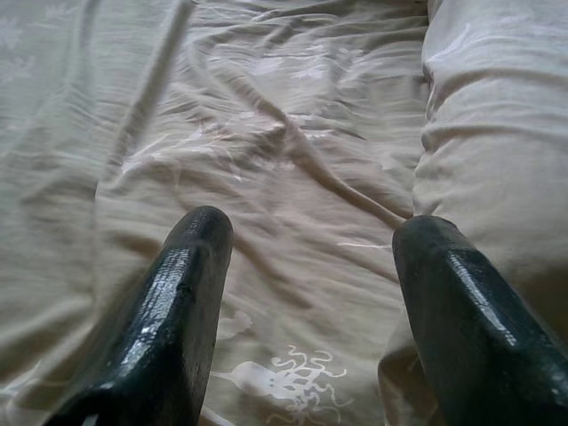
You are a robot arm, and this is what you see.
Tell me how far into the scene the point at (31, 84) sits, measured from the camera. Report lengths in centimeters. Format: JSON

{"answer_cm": 44.9}

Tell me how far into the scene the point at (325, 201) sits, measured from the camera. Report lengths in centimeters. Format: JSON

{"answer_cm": 35.1}

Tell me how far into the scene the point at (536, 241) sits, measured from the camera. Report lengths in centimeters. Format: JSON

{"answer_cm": 19.7}

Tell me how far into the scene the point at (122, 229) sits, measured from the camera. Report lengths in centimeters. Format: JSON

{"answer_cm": 30.3}

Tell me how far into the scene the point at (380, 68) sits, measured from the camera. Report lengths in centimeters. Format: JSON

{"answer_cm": 52.3}

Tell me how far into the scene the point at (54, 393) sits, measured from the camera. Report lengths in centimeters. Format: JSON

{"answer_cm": 22.8}

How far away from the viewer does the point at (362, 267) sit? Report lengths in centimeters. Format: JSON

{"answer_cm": 30.3}

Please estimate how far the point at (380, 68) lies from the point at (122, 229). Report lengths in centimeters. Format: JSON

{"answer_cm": 42.0}

